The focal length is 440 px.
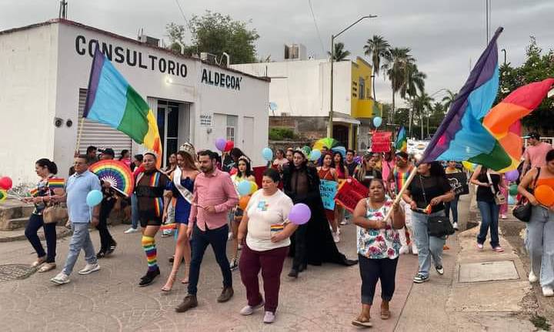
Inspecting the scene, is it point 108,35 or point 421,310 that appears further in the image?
point 108,35

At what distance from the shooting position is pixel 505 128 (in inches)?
188

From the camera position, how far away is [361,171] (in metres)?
9.29

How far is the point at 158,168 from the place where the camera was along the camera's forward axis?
589 centimetres

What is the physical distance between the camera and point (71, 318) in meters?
4.42

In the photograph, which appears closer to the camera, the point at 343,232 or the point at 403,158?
the point at 403,158

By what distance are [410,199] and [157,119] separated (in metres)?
9.47

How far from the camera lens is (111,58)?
11062 mm

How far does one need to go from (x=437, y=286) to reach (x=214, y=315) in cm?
286

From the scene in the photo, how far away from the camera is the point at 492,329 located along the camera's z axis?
4164 mm

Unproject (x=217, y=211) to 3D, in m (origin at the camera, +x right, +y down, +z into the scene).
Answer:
(-0.65, 0.49, 4.77)

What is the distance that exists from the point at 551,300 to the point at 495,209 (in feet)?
8.29

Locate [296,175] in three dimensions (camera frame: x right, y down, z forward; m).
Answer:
(0.29, 0.14, 6.43)

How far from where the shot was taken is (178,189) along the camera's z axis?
538 cm

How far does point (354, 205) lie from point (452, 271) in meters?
1.85

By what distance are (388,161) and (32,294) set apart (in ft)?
22.2

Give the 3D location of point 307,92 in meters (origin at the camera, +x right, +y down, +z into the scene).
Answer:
(2.24, -5.39, 32.31)

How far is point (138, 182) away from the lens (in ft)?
18.7

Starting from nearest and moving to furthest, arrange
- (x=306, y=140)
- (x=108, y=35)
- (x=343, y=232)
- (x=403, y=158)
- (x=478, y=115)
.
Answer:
(x=478, y=115), (x=403, y=158), (x=343, y=232), (x=108, y=35), (x=306, y=140)

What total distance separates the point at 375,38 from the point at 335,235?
52587 mm

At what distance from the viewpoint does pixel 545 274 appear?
4777 millimetres

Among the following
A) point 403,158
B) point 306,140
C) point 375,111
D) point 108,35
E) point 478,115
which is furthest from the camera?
point 375,111

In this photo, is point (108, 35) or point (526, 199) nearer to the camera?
point (526, 199)
